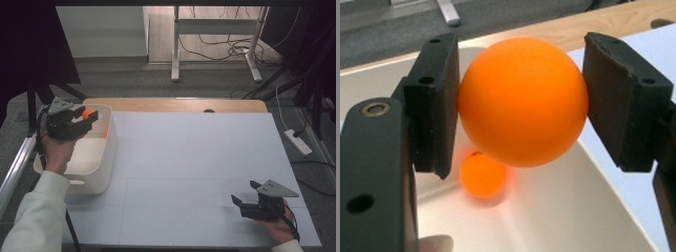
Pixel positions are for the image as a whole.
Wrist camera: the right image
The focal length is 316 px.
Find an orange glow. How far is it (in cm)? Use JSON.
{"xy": [484, 175], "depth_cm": 27.4}
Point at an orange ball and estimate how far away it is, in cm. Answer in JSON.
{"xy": [523, 102], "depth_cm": 10.0}
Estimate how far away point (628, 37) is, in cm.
46.5
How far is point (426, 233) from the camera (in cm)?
26.5
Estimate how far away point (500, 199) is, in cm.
28.4
